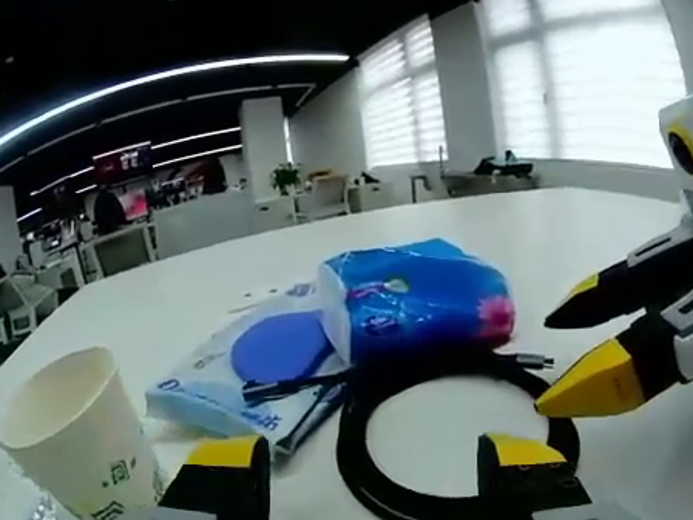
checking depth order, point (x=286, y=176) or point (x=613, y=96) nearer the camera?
Point (x=613, y=96).
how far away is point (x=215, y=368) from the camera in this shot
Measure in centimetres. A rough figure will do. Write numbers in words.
Twenty-two centimetres.
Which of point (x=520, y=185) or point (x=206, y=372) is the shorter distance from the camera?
Point (x=206, y=372).
